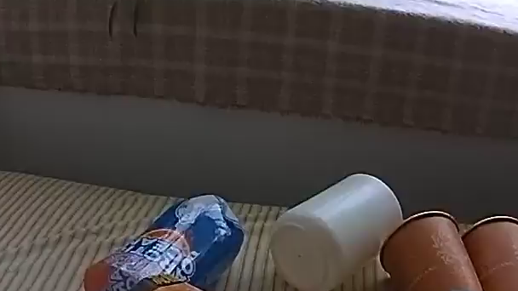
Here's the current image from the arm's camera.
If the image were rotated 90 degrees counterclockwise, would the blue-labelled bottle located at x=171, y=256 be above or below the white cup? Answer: below
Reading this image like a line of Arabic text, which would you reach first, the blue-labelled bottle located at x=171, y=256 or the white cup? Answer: the white cup
